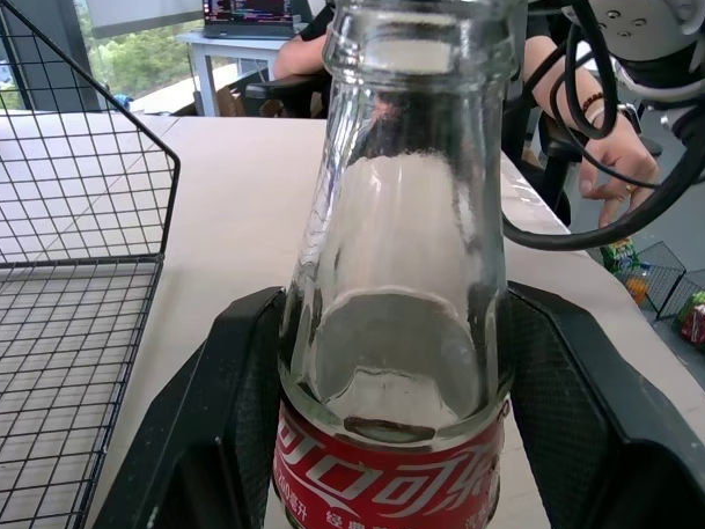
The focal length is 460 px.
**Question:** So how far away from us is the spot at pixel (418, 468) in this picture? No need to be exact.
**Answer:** 0.07 m.

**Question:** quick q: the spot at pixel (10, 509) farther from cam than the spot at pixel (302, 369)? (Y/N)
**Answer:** Y

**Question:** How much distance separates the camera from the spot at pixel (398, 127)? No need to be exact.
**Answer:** The spot at pixel (398, 127) sits about 0.07 m away.

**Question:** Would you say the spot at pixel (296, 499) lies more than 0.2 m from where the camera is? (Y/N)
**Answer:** N

